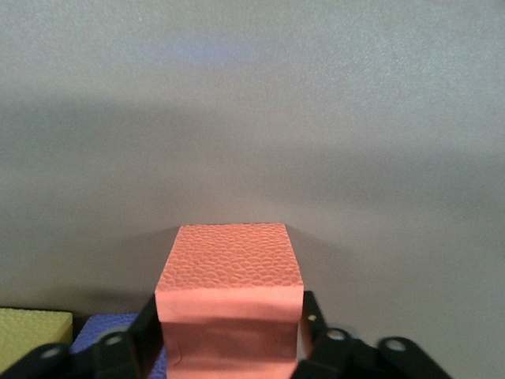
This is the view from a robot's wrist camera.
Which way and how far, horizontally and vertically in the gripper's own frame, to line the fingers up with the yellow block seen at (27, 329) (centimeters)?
Move 12.3 centimeters left and 2.4 centimeters down.
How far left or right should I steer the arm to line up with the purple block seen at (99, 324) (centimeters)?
I'd say 8.3 centimeters left.
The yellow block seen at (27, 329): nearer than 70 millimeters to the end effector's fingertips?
nope
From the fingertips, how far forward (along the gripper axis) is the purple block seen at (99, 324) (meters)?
Approx. 0.017 meters.
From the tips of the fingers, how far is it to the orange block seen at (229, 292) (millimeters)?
Roughly 49 millimeters.
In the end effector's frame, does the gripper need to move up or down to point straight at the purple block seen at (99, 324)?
You'd move down.
